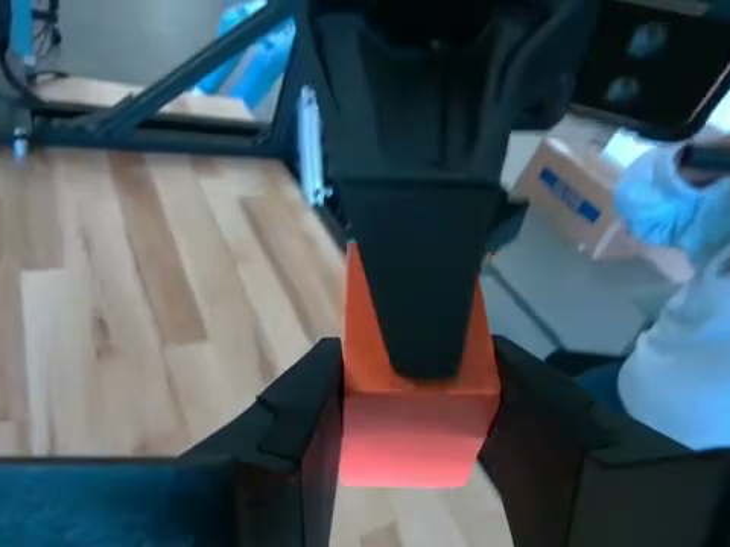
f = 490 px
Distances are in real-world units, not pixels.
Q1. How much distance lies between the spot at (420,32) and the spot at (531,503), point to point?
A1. They're about 8.7 centimetres apart.

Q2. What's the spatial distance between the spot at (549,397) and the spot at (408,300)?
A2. Around 2.9 centimetres.

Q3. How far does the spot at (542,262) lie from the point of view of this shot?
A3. I'd estimate 290.9 centimetres.

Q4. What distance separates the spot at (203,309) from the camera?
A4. Close to 45.3 centimetres.

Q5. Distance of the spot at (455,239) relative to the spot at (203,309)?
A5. The distance is about 40.1 centimetres.

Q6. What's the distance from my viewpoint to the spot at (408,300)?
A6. About 9.0 centimetres.

